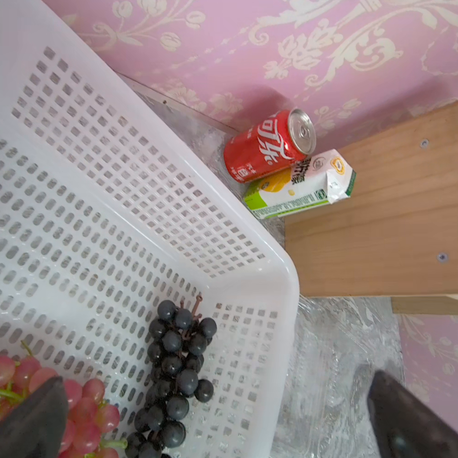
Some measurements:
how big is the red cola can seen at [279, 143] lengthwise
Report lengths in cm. 12.1 centimetres
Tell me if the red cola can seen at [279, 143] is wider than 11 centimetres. No
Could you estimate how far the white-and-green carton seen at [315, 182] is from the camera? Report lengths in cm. 36.7 centimetres
